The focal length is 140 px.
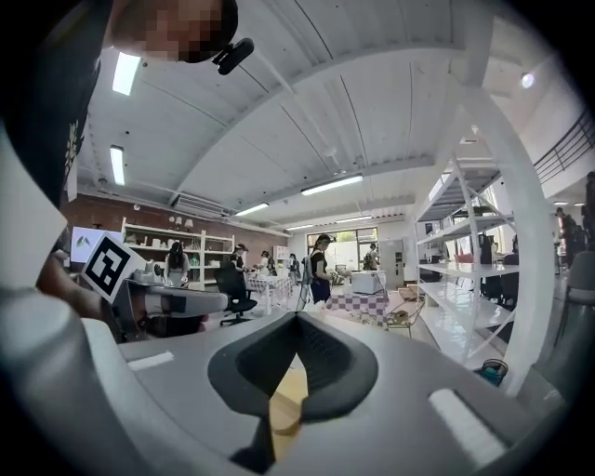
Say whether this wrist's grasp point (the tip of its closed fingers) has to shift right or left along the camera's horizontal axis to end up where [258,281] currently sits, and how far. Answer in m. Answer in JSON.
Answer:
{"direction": "left", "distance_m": 0.768}

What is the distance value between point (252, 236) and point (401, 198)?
5216 millimetres

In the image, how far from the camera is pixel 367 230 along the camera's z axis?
4.626m

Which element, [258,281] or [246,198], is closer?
[258,281]

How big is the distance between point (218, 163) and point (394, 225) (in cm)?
548.6

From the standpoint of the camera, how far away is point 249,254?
5137mm

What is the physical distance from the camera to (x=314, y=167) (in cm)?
241.3

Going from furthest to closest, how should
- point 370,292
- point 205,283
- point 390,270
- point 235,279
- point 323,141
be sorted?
1. point 390,270
2. point 205,283
3. point 235,279
4. point 323,141
5. point 370,292

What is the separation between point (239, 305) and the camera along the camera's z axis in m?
2.075

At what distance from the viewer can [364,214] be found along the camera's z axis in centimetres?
442.6

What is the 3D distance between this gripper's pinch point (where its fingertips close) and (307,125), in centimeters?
210.9

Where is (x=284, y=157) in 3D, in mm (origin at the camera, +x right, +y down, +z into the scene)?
(-219, -1425, 2136)

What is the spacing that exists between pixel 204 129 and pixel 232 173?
1084 millimetres

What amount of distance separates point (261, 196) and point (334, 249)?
307.7cm

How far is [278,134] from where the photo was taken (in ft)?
5.399

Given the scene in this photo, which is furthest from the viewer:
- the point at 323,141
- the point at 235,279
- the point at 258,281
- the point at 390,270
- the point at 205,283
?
the point at 390,270

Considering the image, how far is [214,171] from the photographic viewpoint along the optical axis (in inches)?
90.62

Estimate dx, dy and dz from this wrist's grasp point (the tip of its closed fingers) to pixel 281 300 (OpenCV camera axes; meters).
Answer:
(-0.386, 1.399, 3.211)

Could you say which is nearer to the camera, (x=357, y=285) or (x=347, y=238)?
(x=357, y=285)

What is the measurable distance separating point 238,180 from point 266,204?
84.5 centimetres

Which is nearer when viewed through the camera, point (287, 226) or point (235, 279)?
point (235, 279)

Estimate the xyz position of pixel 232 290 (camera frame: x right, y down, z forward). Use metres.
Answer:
(-1.138, 0.856, 2.289)

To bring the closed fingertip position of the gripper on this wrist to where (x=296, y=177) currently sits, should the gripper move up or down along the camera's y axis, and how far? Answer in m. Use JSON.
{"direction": "up", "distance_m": 1.396}

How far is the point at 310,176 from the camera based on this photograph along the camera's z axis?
2.696 metres

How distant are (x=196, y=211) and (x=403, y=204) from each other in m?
6.041

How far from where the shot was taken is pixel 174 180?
2318 mm

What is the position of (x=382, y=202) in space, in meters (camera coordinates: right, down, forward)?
(2.505, -1.178, 3.652)
